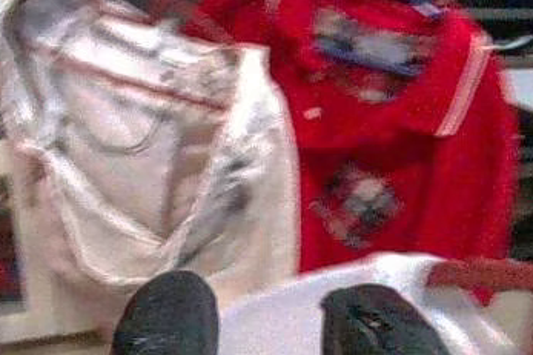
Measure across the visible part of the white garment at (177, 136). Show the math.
Real size ≈ 23.7 cm
Opposite edges: (39, 164), (286, 115)
Apparent size = √((286 - 39)² + (164 - 115)²) = 252 px
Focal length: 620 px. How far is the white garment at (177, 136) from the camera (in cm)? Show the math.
Distance from the camera = focal length × real size / apparent size = 620 × 23.7 / 252 = 58.3 cm
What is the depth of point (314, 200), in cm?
71.9
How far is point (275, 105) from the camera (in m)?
0.546
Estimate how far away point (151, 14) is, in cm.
59.8
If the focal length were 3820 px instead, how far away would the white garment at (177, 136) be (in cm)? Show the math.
Distance from the camera = focal length × real size / apparent size = 3820 × 23.7 / 252 = 359.3 cm
